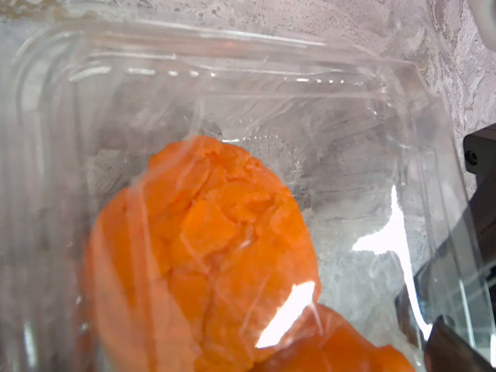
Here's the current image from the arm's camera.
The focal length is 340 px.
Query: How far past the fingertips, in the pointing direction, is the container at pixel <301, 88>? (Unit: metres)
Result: approximately 0.130 metres
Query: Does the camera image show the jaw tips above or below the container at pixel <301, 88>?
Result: below
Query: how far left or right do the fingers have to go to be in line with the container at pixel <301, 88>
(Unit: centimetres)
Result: right by 2.1 centimetres
